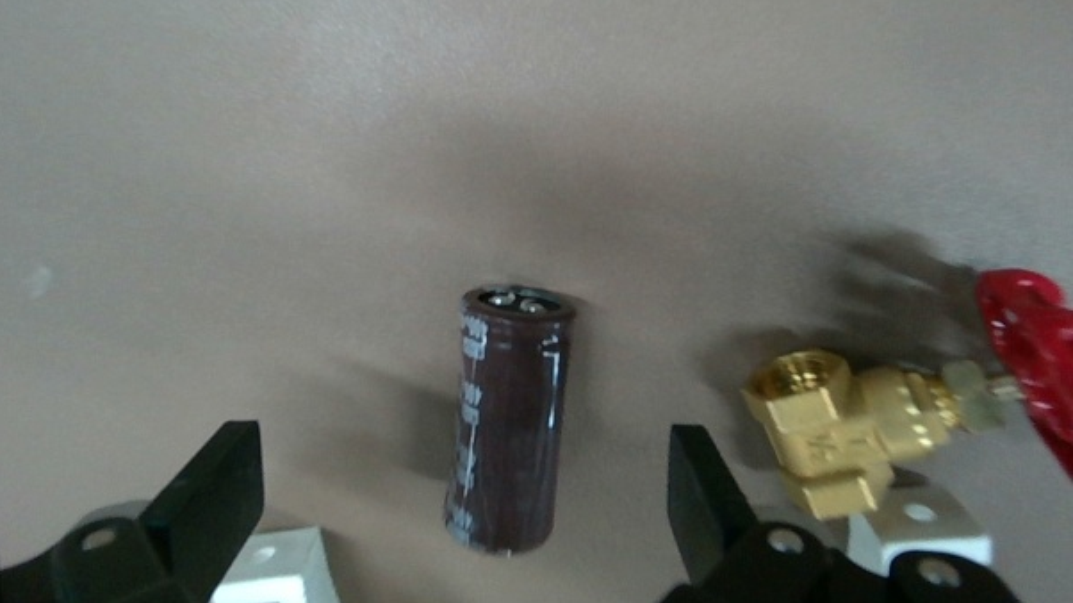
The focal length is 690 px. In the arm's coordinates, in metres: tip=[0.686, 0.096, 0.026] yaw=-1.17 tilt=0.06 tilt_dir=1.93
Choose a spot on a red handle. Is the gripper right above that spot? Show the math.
Red handle: pixel (1020, 300)
Where the gripper would land: (468, 450)
Gap right in the image ≈ 0.125 m
Gap up in the image ≈ 0.038 m
Image right, in the arm's axes = (cos(yaw), sin(yaw)) = (cos(-1.17), sin(-1.17)) = (0.390, -0.921)
Image up, in the arm's axes = (-sin(yaw), cos(yaw)) = (0.921, 0.390)
Move = gap right × image right + gap up × image up = 0.125 × (0.390, -0.921) + 0.038 × (0.921, 0.390) = (0.084, -0.100) m
Target = tip + move = (0.686, 0.096) + (0.084, -0.100) = (0.770, -0.004) m
Length of the move = √(0.084² + (-0.100)²) = 0.131 m
Lined up (within 0.02 m)? 0.131 ≥ 0.02, so no
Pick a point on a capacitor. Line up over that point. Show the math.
Capacitor: pixel (516, 327)
Where the gripper would land: (468, 450)
Gap right in the image ≈ 0.012 m
Gap up in the image ≈ 0.032 m
Image right, in the arm's axes = (cos(yaw), sin(yaw)) = (cos(-1.17), sin(-1.17)) = (0.390, -0.921)
Image up, in the arm's axes = (-sin(yaw), cos(yaw)) = (0.921, 0.390)
Move = gap right × image right + gap up × image up = 0.012 × (0.390, -0.921) + 0.032 × (0.921, 0.390) = (0.034, 0.001) m
Target = tip + move = (0.686, 0.096) + (0.034, 0.001) = (0.720, 0.097) m
Length of the move = √(0.034² + 0.001²) = 0.034 m
Lined up already (within 0.02 m)? 0.034 ≥ 0.02, so no
